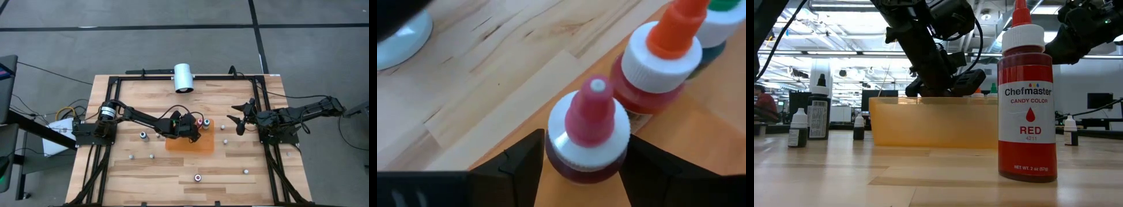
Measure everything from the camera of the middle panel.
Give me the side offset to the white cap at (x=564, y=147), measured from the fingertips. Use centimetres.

Left by 0.9 centimetres

